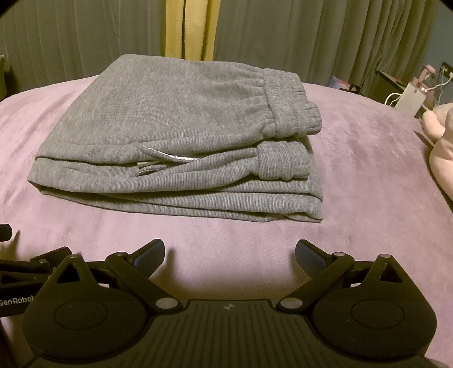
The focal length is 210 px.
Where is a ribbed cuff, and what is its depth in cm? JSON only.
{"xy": [283, 163], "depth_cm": 18.9}
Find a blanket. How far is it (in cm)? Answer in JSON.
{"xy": [368, 181], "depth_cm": 25.7}
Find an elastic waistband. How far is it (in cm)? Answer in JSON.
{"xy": [292, 105], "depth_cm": 19.9}
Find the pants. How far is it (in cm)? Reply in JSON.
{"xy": [181, 141], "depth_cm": 18.4}
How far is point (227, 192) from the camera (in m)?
0.197
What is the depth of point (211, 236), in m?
0.196
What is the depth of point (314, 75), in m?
0.990
